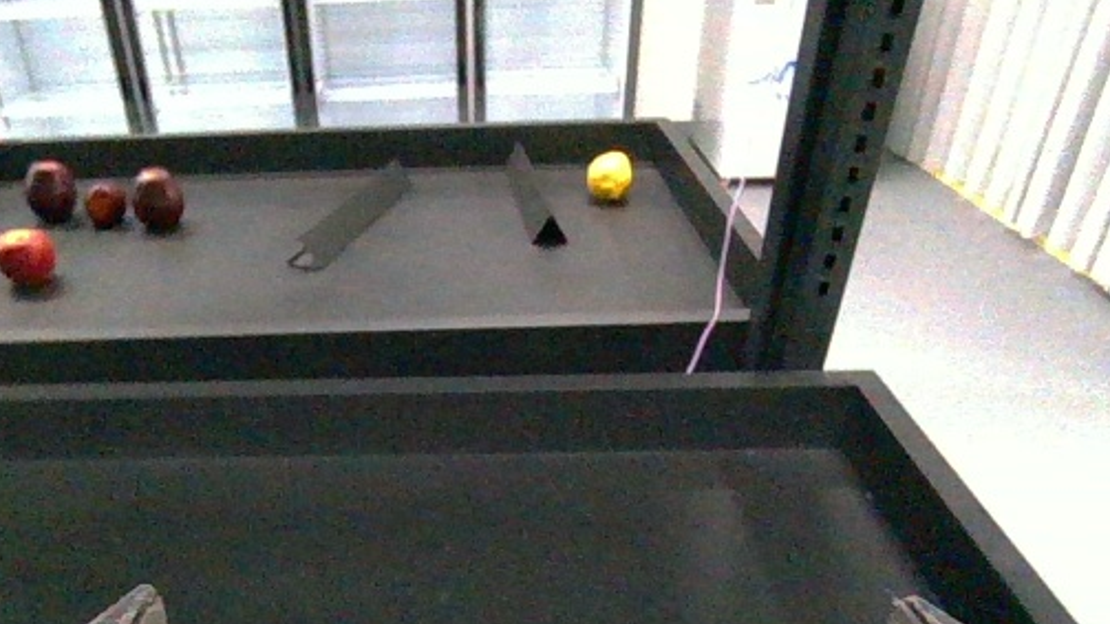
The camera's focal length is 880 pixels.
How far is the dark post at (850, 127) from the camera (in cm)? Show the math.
Actual span ≈ 7.5 cm
Endpoints: (792, 113), (886, 137)
Span in the image = √((886 - 792)² + (137 - 113)²) = 97 px
Depth = focal length · actual span / span in the image = 880 · 7.5 / 97 = 68.0 cm
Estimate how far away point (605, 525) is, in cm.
73.2
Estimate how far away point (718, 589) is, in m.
0.666
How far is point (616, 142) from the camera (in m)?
1.519
